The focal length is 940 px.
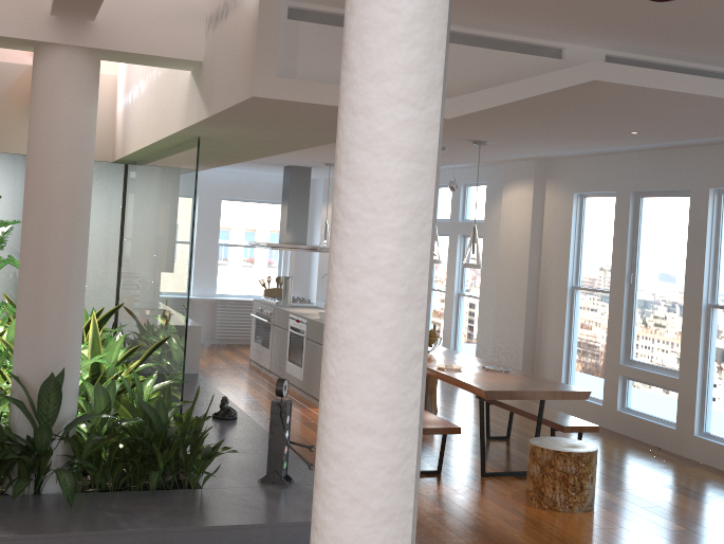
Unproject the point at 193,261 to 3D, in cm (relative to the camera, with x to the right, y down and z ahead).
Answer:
(-246, -15, 1368)

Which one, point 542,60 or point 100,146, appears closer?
point 542,60

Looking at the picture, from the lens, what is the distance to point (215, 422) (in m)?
6.56

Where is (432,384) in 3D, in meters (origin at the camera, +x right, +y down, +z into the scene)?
(0.71, 1.13, 9.48)

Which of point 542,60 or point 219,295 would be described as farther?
point 219,295

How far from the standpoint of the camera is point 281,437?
16.7 ft

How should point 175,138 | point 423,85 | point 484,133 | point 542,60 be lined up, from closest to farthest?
point 423,85 → point 542,60 → point 175,138 → point 484,133

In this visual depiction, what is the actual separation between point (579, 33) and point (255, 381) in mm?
7257

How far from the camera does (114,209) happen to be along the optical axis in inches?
351

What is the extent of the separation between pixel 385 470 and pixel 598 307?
908cm

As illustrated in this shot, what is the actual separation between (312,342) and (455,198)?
12.4 ft

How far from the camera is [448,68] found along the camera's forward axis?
4.20m

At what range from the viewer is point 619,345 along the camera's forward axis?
30.0 feet

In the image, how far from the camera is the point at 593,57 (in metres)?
4.47

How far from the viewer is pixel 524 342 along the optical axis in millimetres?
10588

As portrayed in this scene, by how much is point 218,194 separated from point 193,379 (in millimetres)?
5850

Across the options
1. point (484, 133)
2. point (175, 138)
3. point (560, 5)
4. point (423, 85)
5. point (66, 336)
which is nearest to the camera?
point (423, 85)

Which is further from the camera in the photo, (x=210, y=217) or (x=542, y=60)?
(x=210, y=217)

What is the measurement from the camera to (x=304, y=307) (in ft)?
36.8

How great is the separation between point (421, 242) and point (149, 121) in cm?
595

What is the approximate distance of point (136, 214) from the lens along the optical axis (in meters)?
8.01

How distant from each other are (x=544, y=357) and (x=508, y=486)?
12.2 ft

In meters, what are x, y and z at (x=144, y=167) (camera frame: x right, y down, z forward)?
(-1.81, -0.87, 7.74)
